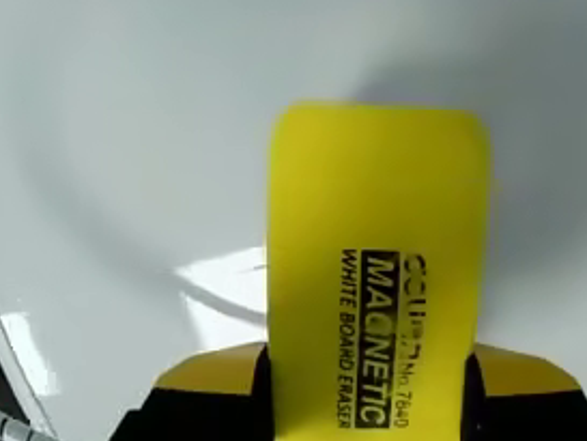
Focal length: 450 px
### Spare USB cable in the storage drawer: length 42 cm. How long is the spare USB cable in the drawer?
The spare USB cable is 42 cm long.

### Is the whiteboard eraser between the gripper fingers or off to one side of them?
It's between the two gripper fingers.

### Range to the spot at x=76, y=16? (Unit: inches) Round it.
7 inches.

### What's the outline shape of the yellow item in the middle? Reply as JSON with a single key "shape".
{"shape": "rounded rectangle"}

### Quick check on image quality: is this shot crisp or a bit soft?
A bit soft and blurry

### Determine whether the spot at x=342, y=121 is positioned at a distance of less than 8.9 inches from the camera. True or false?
True.

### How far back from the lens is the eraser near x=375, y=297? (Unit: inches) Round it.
4 inches.

